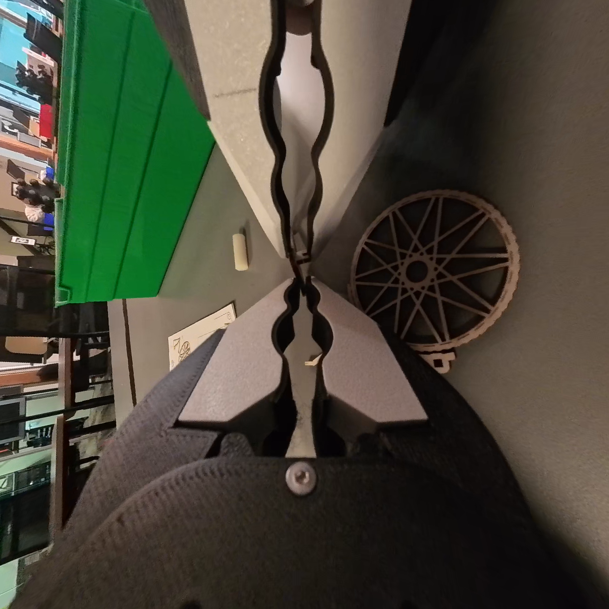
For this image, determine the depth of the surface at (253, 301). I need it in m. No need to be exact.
0.20 meters.
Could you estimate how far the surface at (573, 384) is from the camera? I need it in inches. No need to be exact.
3 inches.
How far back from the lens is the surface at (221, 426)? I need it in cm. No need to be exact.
6 centimeters.
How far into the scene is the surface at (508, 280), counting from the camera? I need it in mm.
87 millimeters.
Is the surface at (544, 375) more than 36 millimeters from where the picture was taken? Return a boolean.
True
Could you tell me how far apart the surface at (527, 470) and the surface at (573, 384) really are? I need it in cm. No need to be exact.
3 centimeters.
